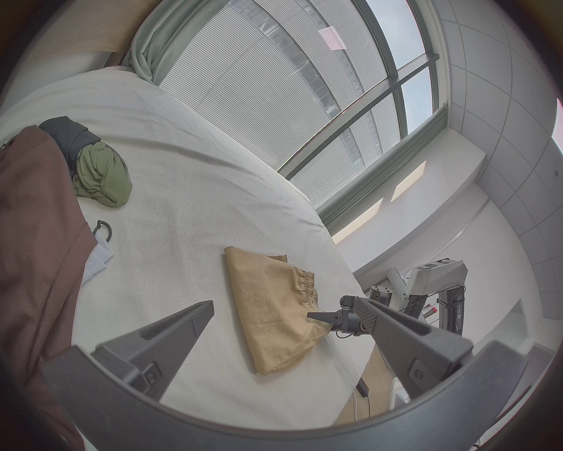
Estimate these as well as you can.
the spot at pixel (x=237, y=318) depth from viewpoint ... 238 mm
the spot at pixel (x=203, y=197) camera depth ... 366 mm
3D dist the spot at pixel (x=237, y=318) to the spot at pixel (x=158, y=195) ... 285 mm
the spot at pixel (x=250, y=278) distance from lens ... 268 mm
